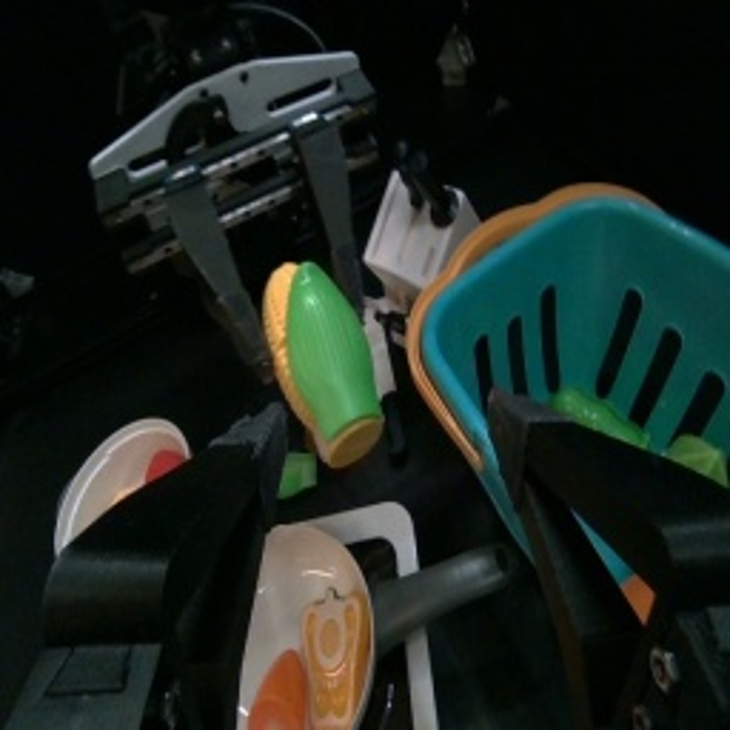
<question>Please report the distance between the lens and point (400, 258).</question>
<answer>28.5 centimeters</answer>
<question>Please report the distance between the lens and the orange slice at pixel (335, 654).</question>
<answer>20.9 centimeters</answer>
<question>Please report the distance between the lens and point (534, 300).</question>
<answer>26.5 centimeters</answer>
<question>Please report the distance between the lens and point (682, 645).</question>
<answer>6.9 centimeters</answer>
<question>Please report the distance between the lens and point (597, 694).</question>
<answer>9.9 centimeters</answer>
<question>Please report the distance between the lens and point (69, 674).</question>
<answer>6.8 centimeters</answer>
